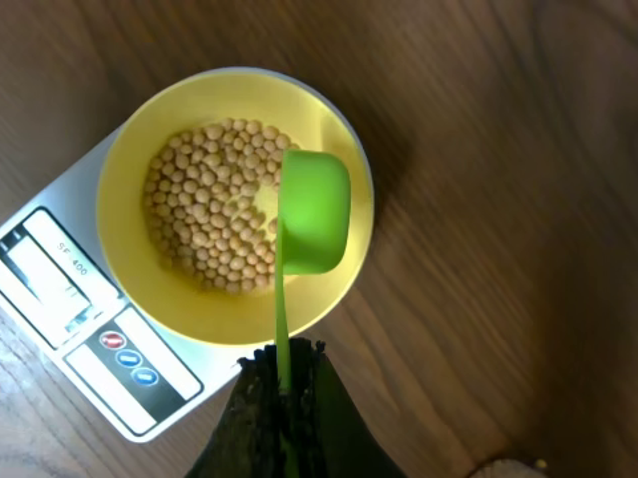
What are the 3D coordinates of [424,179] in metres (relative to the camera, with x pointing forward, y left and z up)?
(0.288, -0.068, 0.038)

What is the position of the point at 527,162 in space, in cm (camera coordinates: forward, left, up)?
(30.1, -13.7, 5.1)

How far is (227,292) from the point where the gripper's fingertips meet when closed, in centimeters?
13.6

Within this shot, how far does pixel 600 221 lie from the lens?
1.038ft

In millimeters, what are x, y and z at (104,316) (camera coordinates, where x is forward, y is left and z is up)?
(238, 124, -45)

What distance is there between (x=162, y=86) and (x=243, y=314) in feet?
0.479

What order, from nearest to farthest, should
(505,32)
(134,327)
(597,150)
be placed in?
1. (134,327)
2. (505,32)
3. (597,150)

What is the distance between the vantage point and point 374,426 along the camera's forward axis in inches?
11.77

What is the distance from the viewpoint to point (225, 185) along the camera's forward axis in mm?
216

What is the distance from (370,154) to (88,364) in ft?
0.704

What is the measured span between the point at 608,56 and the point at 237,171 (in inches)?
10.39

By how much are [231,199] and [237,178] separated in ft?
0.037

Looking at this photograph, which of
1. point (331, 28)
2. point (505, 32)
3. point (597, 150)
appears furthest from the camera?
point (597, 150)

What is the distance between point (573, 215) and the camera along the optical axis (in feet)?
1.024

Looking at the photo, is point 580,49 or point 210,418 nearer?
point 210,418

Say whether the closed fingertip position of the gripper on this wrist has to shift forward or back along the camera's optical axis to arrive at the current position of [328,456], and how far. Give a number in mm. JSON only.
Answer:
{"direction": "back", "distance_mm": 36}

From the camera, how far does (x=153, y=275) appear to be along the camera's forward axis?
0.199 meters

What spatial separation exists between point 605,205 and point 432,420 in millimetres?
190

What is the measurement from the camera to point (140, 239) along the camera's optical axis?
19.9cm

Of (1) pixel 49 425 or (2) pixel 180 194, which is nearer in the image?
(2) pixel 180 194

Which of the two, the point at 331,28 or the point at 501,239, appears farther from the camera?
the point at 501,239

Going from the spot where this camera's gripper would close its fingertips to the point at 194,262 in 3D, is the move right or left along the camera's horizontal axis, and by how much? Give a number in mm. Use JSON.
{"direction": "left", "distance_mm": 55}

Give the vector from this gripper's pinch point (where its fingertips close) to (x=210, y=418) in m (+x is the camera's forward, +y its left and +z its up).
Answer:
(0.182, 0.061, -0.084)

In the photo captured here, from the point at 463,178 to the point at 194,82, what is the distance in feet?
0.621

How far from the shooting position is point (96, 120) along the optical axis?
0.244 meters

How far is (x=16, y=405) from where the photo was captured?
251 millimetres

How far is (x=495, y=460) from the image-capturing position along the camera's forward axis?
1.048ft
